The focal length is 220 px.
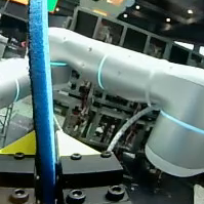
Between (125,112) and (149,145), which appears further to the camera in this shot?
(125,112)

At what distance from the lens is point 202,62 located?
2525 millimetres

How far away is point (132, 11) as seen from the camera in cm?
699.0

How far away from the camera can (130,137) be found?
8.815 ft

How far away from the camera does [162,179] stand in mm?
3081

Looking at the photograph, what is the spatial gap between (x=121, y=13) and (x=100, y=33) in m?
5.403

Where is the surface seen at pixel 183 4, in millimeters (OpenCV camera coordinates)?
(3049, -3247, 6849)

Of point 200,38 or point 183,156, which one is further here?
point 200,38

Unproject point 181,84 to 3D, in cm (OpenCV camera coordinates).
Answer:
(13.1, -2.3, 33.9)

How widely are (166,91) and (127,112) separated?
211.8cm

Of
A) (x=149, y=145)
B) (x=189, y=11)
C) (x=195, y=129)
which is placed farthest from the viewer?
(x=189, y=11)

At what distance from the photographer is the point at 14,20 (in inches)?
86.11

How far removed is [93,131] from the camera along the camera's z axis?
263.6 cm

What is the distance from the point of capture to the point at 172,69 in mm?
361

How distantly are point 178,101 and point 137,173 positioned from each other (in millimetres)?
2971

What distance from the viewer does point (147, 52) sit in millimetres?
2381

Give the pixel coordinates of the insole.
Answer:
(39, 117)

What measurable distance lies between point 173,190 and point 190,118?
2932 mm
